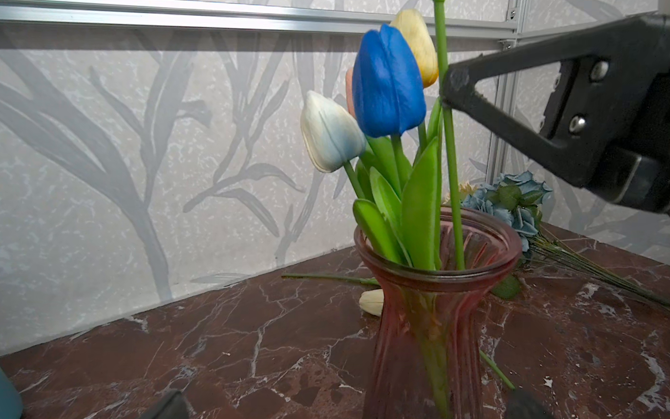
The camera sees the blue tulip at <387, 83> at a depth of 12.9 centimetres.
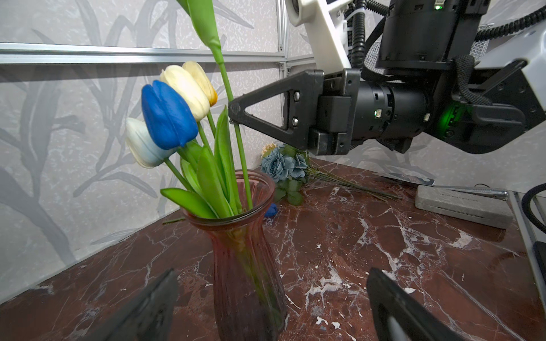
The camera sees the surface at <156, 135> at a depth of 12.3 centimetres.
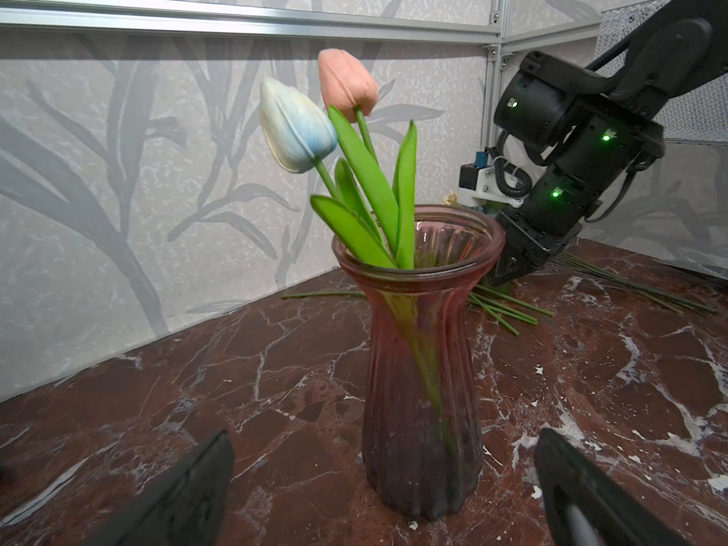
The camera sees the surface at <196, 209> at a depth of 50.5 centimetres.
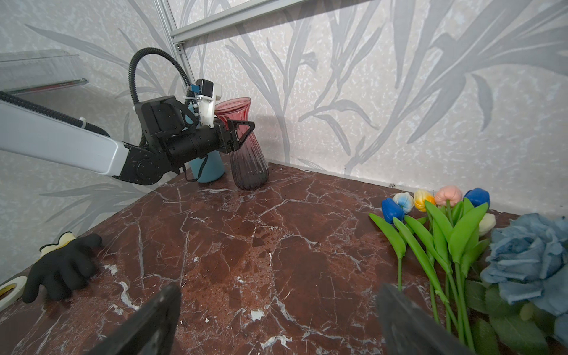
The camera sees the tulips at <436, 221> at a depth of 32.9 centimetres.
